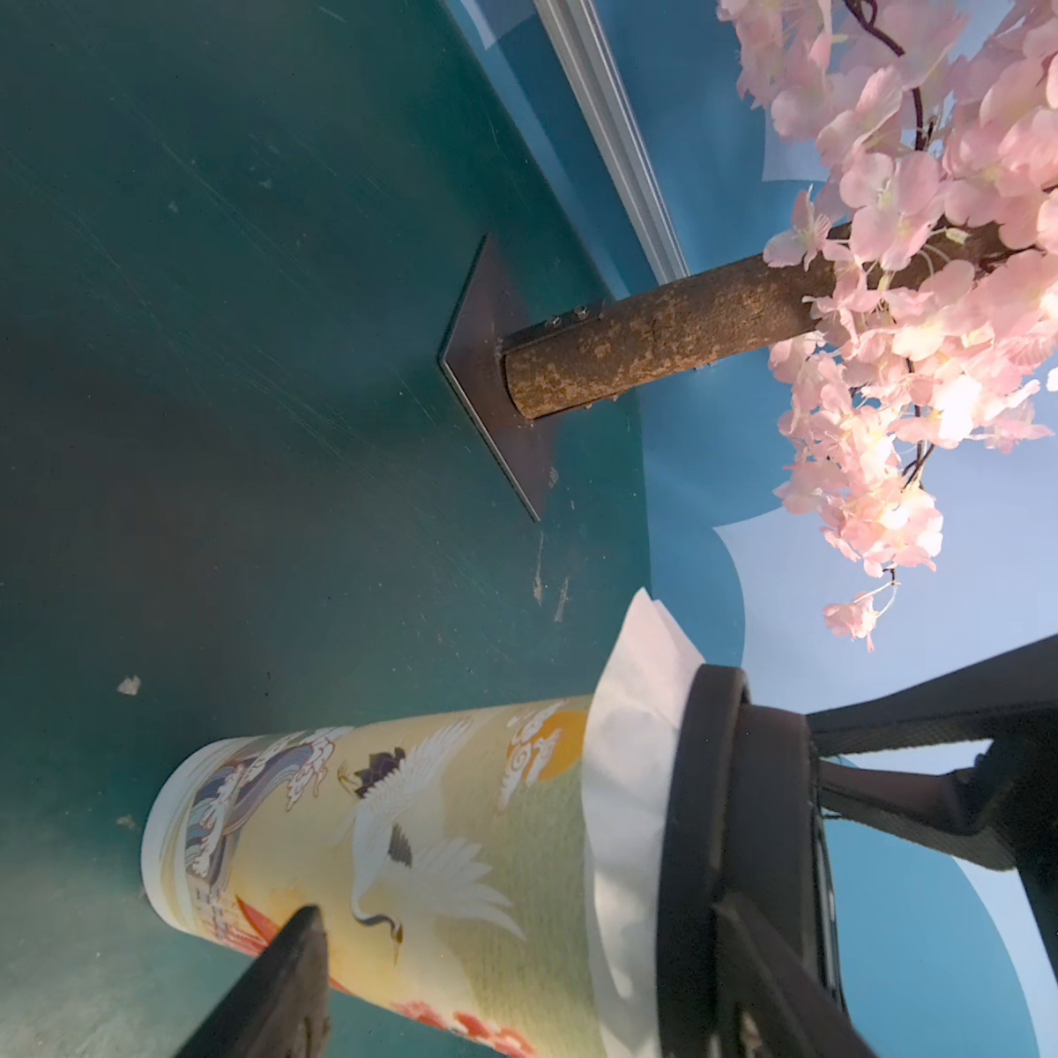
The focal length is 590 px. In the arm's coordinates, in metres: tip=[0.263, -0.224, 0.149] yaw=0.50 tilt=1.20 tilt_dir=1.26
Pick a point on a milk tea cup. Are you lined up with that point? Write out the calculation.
Milk tea cup: pixel (416, 823)
Going straight down, the gripper lands at: (56, 812)
Gap right in the picture ≈ 0.019 m
Gap up in the picture ≈ 0.003 m
Picture right, in the arm's axes = (cos(yaw), sin(yaw)) = (cos(0.50), sin(0.50)) = (0.878, 0.479)
Picture up, in the arm's axes = (-sin(yaw), cos(yaw)) = (-0.479, 0.878)
Move = gap right × picture right + gap up × picture up = 0.019 × (0.878, 0.479) + 0.003 × (-0.479, 0.878) = (0.015, 0.012) m
New position = tip + move = (0.263, -0.224) + (0.015, 0.012) = (0.278, -0.212) m
Length of the move = √(0.015² + 0.012²) = 0.019 m
Lined up (within 0.02 m)? 0.019 < 0.02, so yes
